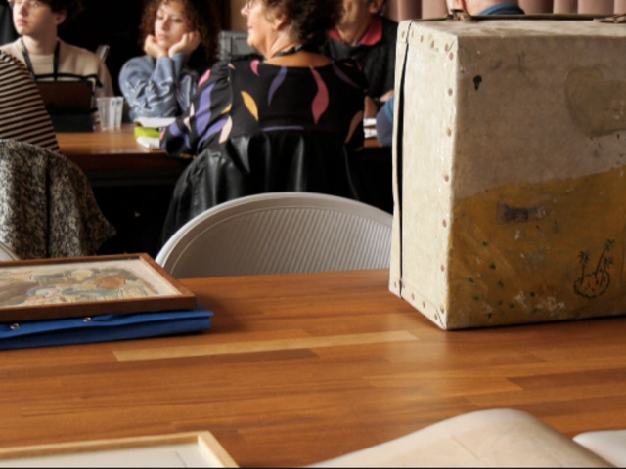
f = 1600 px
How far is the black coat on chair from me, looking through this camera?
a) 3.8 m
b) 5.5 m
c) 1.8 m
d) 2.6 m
a) 3.8 m
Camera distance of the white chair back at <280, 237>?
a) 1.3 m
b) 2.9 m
b) 2.9 m
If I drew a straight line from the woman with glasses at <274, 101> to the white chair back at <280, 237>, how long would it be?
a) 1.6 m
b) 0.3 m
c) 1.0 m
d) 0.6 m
c) 1.0 m
